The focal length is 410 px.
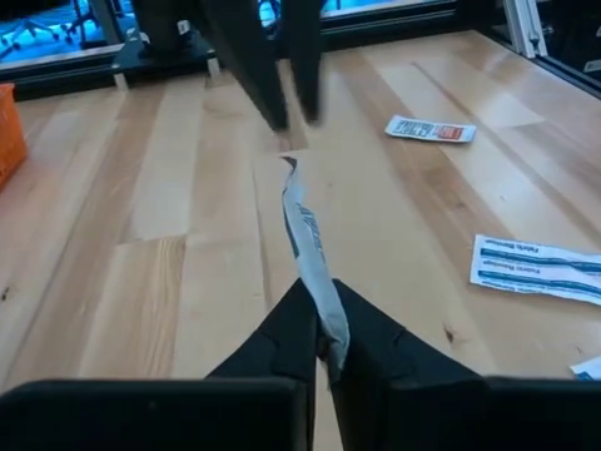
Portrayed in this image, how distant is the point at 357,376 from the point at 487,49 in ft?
1.56

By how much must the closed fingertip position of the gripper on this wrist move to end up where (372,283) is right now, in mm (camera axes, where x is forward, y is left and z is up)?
(99, -31, -10)

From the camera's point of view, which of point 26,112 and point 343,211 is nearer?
point 343,211

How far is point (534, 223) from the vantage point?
0.23 m

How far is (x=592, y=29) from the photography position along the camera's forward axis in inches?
20.12

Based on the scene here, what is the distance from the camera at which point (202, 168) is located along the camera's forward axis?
314mm

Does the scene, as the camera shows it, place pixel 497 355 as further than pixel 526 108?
No

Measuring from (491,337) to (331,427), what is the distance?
8.1 centimetres

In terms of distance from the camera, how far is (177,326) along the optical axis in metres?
0.20

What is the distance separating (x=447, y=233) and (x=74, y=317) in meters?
0.21

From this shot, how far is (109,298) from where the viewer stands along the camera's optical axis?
0.22m

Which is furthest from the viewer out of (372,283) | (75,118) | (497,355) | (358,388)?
(75,118)

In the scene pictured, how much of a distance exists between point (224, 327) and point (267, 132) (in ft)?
0.66

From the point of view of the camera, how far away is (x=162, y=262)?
236 mm

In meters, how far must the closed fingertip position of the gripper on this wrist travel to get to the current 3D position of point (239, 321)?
0.10

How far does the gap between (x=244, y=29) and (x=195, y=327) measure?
14.0 centimetres

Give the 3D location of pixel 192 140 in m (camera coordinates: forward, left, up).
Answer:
(0.351, 0.095, 0.074)

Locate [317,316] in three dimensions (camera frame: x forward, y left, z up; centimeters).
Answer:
(8.4, -0.3, -1.9)

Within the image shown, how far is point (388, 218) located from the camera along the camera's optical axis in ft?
0.81

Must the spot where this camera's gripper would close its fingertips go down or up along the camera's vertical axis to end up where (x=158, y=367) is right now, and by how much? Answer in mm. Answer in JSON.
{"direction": "down", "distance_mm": 45}

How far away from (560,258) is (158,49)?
0.46 m

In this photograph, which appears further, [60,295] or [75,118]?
[75,118]

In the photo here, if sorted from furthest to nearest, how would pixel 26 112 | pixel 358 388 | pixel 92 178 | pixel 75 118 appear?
pixel 26 112, pixel 75 118, pixel 92 178, pixel 358 388

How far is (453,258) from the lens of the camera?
21.8 cm

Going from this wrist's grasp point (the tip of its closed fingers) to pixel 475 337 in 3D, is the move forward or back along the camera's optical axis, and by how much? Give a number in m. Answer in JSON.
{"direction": "forward", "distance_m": 0.071}

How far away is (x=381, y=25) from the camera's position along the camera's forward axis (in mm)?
487

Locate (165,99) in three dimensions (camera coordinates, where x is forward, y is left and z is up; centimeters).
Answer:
(43.3, 14.6, 13.6)
